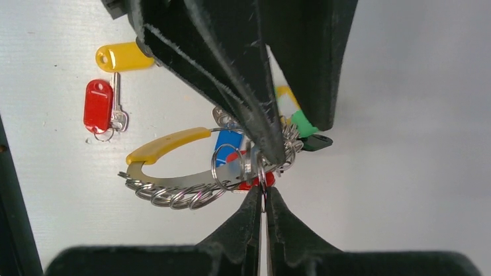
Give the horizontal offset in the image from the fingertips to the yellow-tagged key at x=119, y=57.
Left: 12.3 cm.
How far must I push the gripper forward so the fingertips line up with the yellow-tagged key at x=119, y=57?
13.7 cm.
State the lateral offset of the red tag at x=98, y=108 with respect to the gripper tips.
Left: 14.8 cm.
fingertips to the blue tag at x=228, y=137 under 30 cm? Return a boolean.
True
